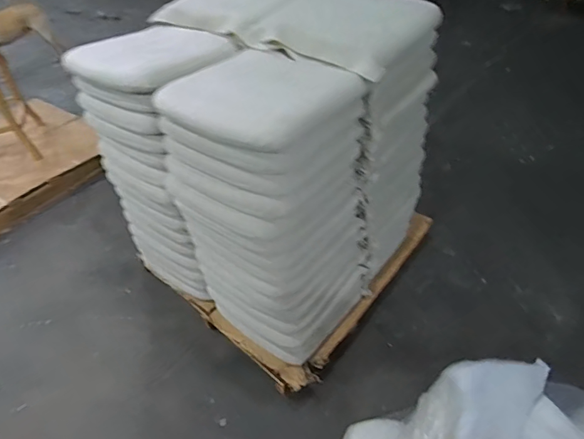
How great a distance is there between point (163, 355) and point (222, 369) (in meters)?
0.247

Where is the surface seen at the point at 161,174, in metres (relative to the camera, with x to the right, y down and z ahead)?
(-0.389, -0.136, 1.267)

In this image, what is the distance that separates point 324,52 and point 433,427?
3.227 feet

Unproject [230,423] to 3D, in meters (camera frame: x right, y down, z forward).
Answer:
(-0.210, 0.701, 1.478)

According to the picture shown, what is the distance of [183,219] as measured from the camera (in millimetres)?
1351

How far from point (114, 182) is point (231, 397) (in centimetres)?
89.4

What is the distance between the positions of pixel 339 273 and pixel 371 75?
693 mm

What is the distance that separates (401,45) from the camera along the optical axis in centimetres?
128.1

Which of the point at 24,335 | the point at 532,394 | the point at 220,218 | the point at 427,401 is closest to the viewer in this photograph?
the point at 532,394

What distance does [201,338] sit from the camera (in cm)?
170.1

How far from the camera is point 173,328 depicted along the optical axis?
174.4 cm

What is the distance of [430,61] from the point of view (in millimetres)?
1329

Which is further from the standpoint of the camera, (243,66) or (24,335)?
(24,335)

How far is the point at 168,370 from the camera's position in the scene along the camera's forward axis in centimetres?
162.5

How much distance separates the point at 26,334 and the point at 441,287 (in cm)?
176.6

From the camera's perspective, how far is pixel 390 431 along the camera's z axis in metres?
1.177

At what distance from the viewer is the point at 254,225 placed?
1073 mm

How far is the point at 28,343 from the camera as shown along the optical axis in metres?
1.763

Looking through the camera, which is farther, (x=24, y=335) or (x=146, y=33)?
(x=24, y=335)

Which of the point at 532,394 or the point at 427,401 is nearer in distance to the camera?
the point at 532,394

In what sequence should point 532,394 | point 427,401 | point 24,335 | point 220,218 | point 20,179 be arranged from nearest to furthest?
point 532,394
point 427,401
point 220,218
point 24,335
point 20,179

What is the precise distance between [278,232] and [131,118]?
0.542 meters

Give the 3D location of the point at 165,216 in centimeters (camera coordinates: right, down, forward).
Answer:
(-42.3, -1.2, 142.4)
